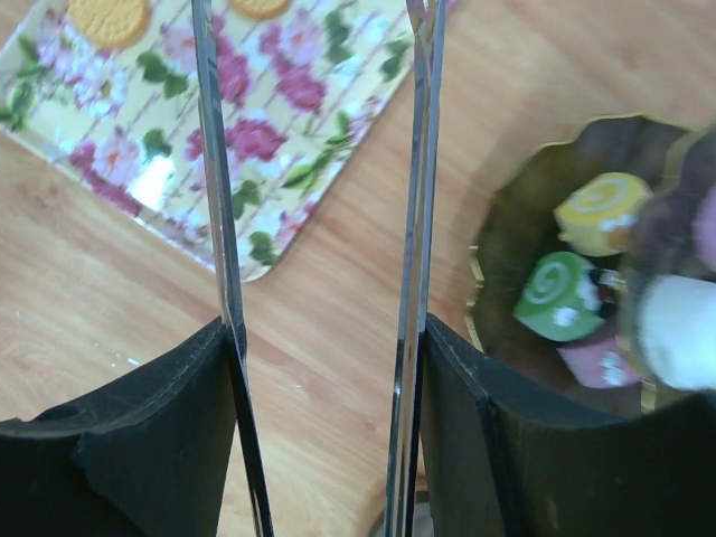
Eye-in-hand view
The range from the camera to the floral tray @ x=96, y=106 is 31.4 cm.
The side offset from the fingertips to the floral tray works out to 14.7 cm left.
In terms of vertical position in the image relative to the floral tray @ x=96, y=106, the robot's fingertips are further down.
